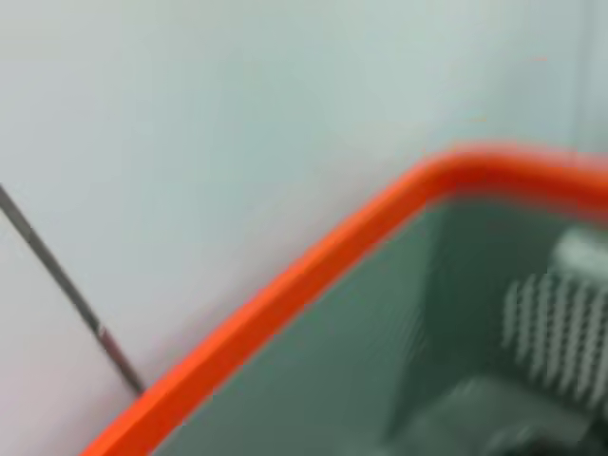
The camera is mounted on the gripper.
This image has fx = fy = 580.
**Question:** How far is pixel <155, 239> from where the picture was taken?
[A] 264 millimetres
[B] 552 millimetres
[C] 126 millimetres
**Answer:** [A] 264 millimetres

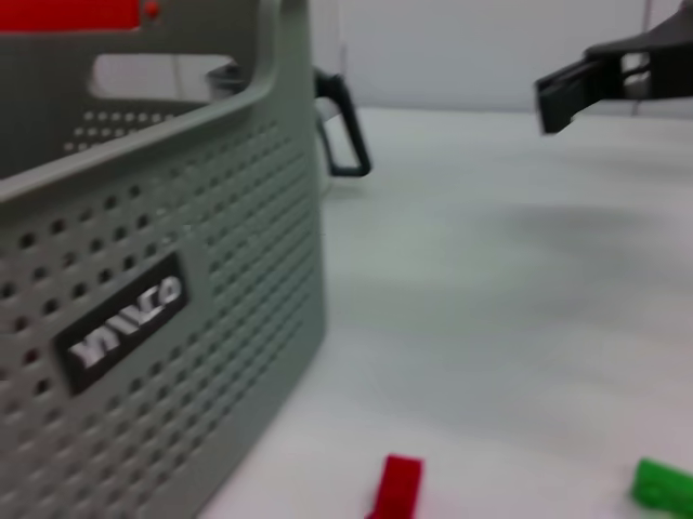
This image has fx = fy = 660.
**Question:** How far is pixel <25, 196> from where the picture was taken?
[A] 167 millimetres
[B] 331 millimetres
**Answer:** [A] 167 millimetres

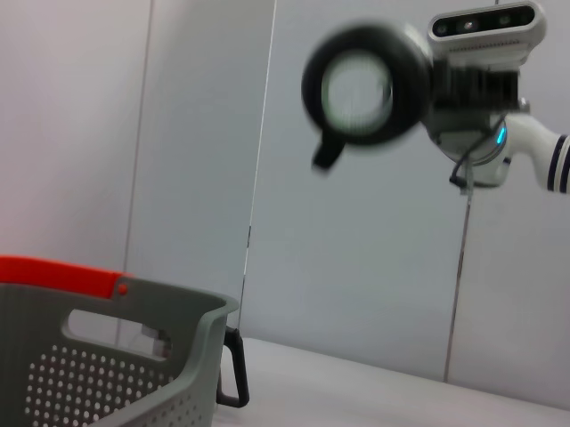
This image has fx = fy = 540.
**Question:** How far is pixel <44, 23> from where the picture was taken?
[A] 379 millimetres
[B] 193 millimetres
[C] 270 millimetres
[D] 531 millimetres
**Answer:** [D] 531 millimetres

